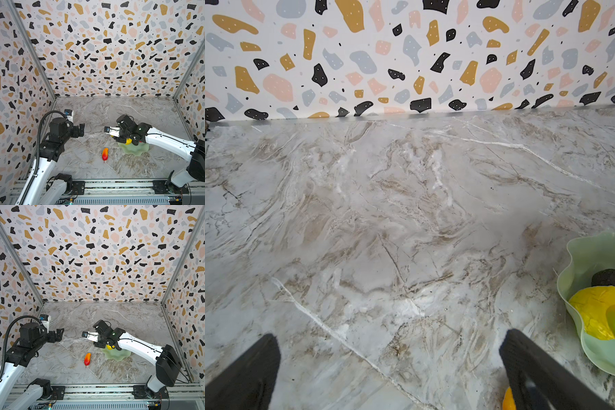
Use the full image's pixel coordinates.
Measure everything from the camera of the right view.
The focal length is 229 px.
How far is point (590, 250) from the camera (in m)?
0.36
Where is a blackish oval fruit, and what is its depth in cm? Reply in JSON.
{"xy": [613, 280], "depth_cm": 33.7}
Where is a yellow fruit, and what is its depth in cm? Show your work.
Position in the image: (591, 312)
Edge pixels: (586, 332), (606, 286)
Size in pixels = √((606 − 586)² + (332 − 286)²) = 50 px
Real size ≈ 6.5 cm
Distance from the camera = focal length × real size ÷ size in pixels = 229 × 6.5 ÷ 50 = 29.8 cm
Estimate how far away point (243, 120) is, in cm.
53.7
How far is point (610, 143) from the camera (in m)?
0.56
